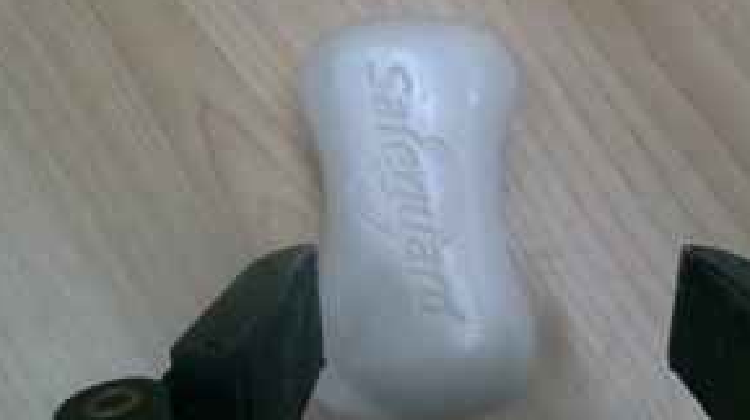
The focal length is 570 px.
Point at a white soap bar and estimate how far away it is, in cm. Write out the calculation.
Position in the image: (411, 79)
Edges: (407, 20), (428, 418)
Apparent span = sqrt((428 - 407)^2 + (418 - 20)^2) = 399 px
Real span ≈ 8.7 cm
Depth = focal length * real span / apparent span = 570 * 8.7 / 399 = 12.4 cm
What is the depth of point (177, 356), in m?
0.065
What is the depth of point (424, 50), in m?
0.123
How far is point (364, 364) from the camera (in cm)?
11.2
